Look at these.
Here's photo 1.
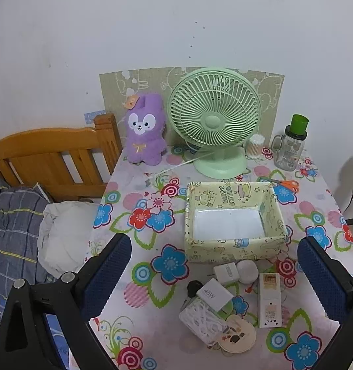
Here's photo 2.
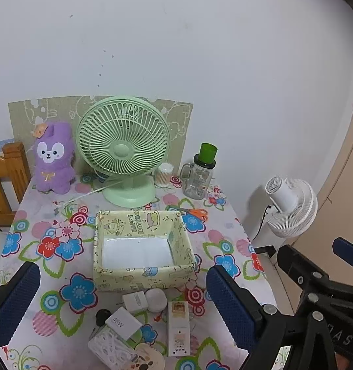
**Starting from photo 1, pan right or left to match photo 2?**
Right

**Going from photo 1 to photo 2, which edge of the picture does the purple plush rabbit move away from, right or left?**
Right

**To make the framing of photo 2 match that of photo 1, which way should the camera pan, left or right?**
Left

